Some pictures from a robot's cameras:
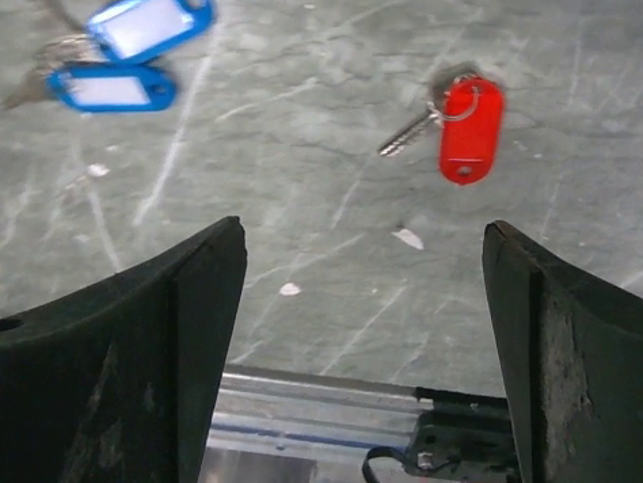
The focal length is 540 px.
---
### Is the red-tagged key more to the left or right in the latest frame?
Right

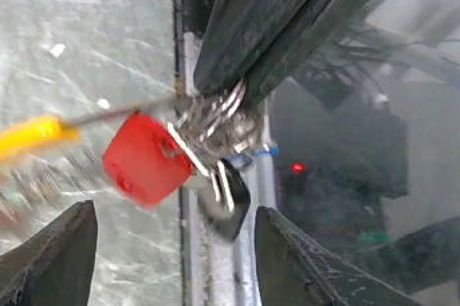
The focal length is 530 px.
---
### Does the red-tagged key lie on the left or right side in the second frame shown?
Left

